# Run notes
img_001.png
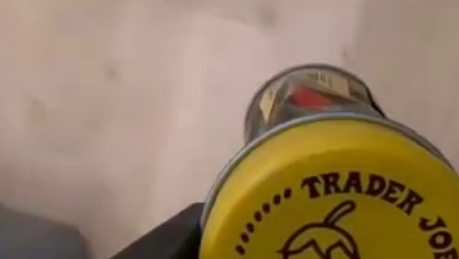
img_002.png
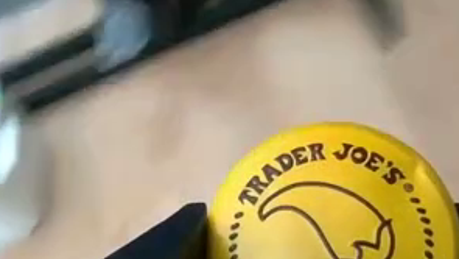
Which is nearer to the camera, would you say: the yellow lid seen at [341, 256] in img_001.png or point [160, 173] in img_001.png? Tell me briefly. It looks like the yellow lid seen at [341, 256] in img_001.png is nearer.
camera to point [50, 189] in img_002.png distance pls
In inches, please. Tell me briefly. 20.8 in.
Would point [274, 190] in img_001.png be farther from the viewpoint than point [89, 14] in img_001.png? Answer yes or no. No.
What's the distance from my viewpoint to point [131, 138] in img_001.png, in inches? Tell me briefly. About 12.2 in from the camera.
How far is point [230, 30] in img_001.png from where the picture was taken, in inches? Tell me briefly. The depth is 11.9 in.
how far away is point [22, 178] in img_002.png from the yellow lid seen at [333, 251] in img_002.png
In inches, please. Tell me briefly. ~18.0 in
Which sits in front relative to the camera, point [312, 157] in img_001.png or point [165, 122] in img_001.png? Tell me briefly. point [312, 157] in img_001.png
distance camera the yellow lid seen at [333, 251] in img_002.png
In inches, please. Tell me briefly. I'd estimate 3.4 in.
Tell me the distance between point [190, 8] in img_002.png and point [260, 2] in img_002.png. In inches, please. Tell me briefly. About 3.0 in, straight-line.
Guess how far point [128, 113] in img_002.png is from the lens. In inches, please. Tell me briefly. 21.3 in from the camera.
